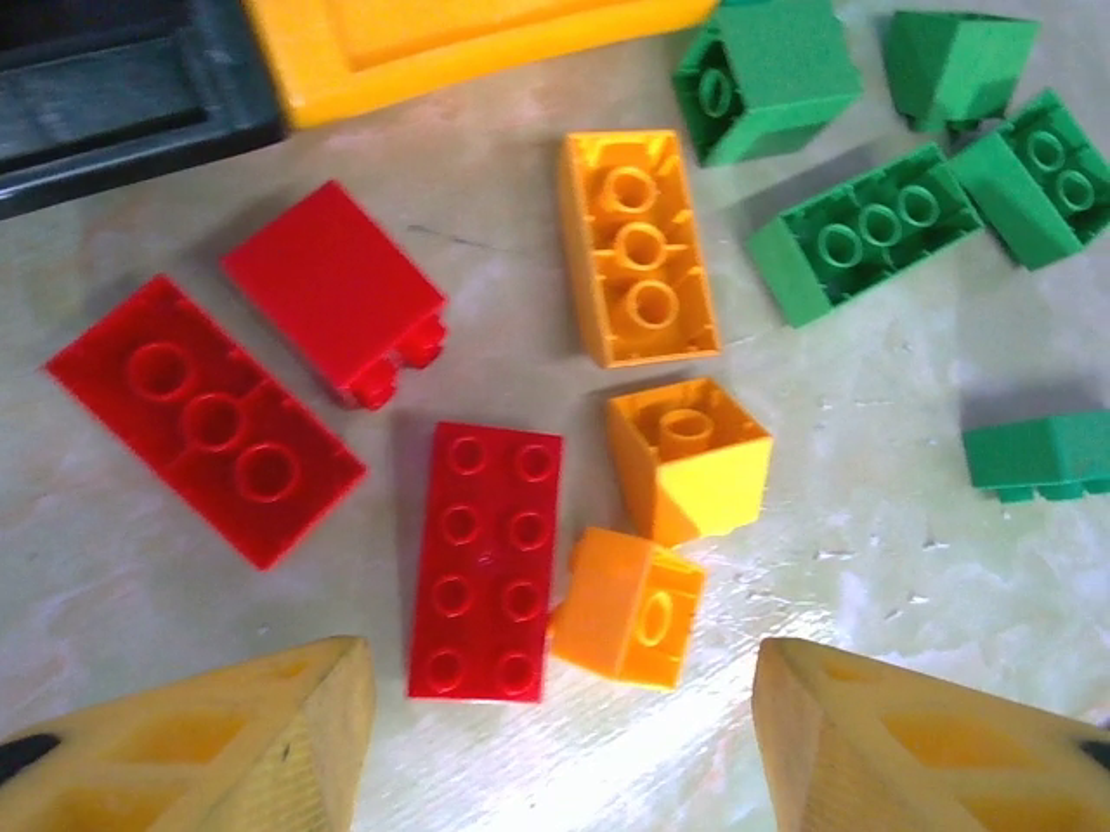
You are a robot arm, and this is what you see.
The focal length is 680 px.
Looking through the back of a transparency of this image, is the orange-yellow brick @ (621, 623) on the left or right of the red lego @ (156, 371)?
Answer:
Left
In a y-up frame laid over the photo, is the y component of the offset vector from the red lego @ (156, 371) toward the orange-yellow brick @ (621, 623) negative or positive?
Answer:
Negative
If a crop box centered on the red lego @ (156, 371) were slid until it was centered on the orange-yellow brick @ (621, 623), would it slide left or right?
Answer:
Right
